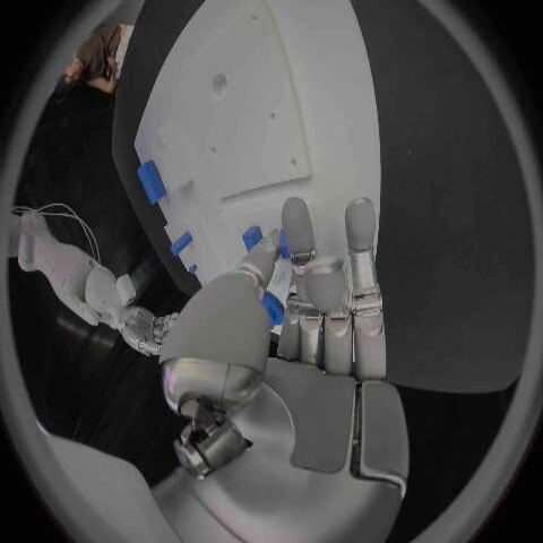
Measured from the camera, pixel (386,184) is eight centimetres away.
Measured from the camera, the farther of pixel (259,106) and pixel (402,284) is pixel (402,284).
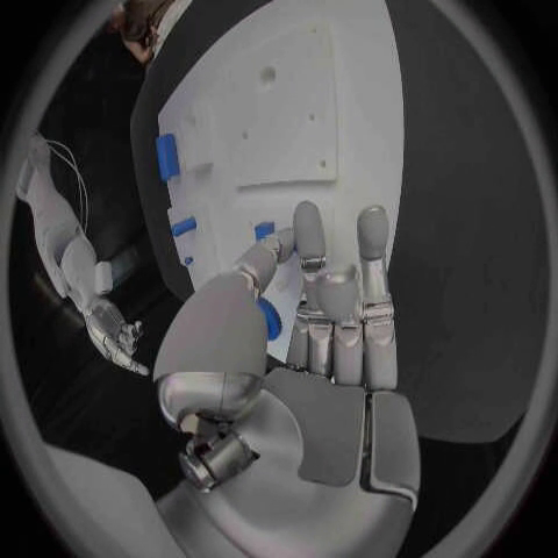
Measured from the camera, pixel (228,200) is eighteen centimetres away.
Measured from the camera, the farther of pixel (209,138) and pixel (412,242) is pixel (209,138).
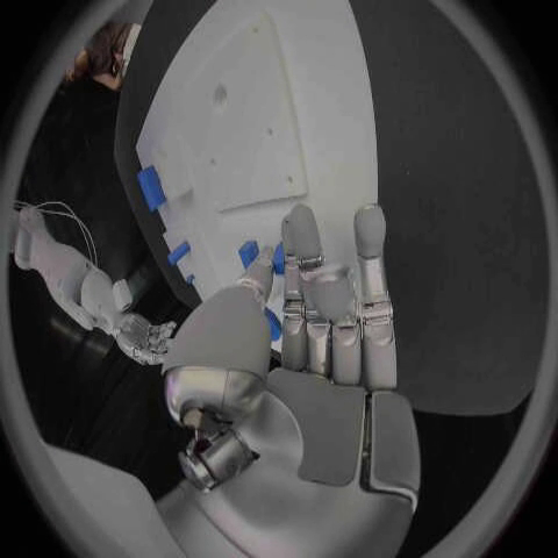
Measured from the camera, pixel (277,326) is twenty-two centimetres away.
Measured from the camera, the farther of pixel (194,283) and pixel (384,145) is pixel (194,283).
